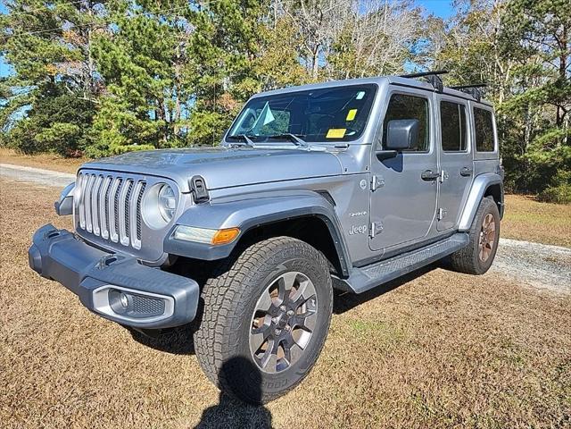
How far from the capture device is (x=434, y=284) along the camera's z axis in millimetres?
4645

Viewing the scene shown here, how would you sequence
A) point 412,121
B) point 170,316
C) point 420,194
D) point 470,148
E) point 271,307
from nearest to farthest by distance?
point 170,316 < point 271,307 < point 412,121 < point 420,194 < point 470,148

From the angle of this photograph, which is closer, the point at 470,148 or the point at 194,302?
the point at 194,302

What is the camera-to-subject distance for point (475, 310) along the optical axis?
12.9 feet

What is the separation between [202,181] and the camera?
2.31 meters

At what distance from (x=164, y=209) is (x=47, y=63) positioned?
98.1 ft

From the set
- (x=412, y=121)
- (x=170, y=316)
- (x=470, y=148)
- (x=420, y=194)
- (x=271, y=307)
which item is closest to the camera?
(x=170, y=316)

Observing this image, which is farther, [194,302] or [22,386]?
[22,386]

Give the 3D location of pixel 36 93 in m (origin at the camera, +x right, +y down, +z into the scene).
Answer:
(-16.47, -7.99, 28.19)

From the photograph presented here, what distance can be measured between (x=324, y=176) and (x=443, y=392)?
1548 mm

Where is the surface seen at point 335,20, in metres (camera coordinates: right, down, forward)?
(2.29, -8.97, 19.73)

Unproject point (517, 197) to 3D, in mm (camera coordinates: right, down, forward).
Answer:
(8511, -604, 15625)

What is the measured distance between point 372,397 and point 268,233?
118 cm

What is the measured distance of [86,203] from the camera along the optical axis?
2.93m

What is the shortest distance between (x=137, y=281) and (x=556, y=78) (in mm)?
16100

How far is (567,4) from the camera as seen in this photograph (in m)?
13.5

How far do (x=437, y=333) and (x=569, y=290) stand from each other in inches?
82.5

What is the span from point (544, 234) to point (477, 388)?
19.8ft

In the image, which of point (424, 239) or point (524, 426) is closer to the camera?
point (524, 426)

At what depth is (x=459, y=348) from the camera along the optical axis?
3.18 meters

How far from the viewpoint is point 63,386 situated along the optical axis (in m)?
2.57

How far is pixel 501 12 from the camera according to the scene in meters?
16.7

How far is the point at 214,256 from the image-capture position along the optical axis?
211cm
